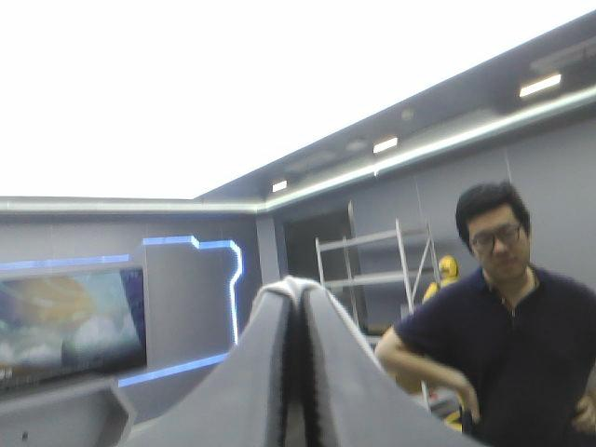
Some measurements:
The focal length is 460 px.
Operator: From where the camera sits, does the point at (260, 347) lie nearer than the point at (562, 355)? Answer yes or no.
Robot: Yes
Operator: Estimate the distance from the camera to the point at (517, 237).
Robot: 1052 mm
Operator: is the point at (264, 311) further away than 40 mm from cam
Answer yes or no.
Robot: Yes
Operator: Based on this photo, what's the distance between the point at (507, 250) and the point at (504, 212)?
Robot: 88 mm
Operator: Less than 500 mm between the lens and the point at (507, 250)? Answer yes or no.
Robot: No
Operator: Camera-to-point at (504, 212) range?
Robot: 1049 mm
Operator: Distance of the point at (547, 350) from the lens?
Robot: 1086 mm
